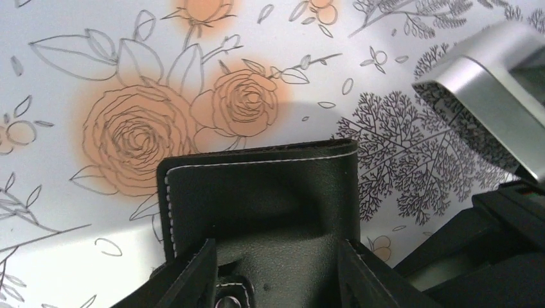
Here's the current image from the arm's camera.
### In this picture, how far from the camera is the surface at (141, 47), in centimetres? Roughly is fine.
roughly 10 centimetres

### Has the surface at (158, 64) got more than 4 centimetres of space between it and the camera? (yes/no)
yes

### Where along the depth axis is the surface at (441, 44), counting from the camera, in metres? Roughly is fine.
roughly 0.13 metres

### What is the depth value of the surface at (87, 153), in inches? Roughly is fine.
roughly 4 inches

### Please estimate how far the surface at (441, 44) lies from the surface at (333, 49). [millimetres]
roughly 54 millimetres

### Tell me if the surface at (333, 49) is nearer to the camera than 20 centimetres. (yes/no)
yes

